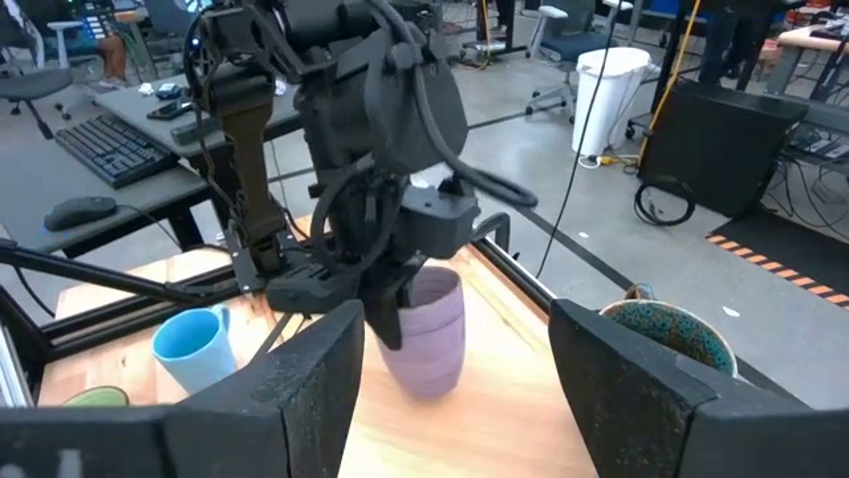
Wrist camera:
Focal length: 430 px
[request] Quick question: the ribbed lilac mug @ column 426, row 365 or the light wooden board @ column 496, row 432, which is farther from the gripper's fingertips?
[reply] light wooden board
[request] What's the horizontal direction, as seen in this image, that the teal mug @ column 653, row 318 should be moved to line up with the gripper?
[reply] left
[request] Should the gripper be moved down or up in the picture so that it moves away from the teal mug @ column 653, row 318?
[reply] up
